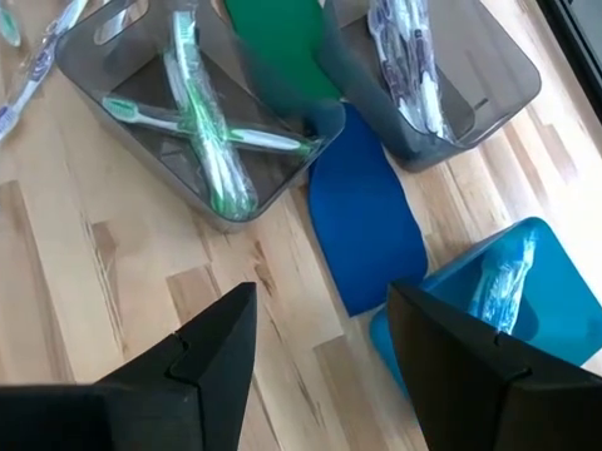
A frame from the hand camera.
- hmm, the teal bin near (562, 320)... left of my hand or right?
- Right
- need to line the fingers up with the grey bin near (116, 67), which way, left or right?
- Left
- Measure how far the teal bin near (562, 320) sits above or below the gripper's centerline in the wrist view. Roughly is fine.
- Down 17 centimeters
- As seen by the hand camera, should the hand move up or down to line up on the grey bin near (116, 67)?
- Up
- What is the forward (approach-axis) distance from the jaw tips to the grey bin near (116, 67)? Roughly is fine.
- About 28 centimeters
